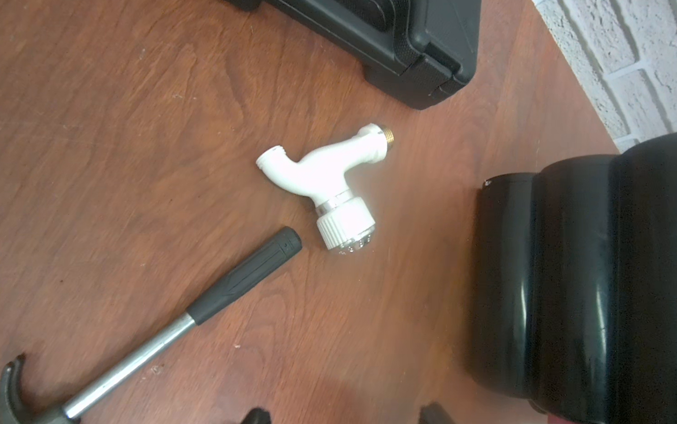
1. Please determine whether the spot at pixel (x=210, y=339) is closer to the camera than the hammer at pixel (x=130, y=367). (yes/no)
no
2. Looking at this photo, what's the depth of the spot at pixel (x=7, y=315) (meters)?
About 0.145 m.
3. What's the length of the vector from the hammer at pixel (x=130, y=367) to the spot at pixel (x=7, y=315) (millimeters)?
Roughly 57 mm in a straight line.
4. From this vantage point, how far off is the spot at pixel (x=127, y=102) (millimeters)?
Roughly 180 mm.
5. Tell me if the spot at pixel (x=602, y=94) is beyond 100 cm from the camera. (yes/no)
no
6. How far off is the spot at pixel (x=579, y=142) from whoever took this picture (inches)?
About 18.9 in from the camera.
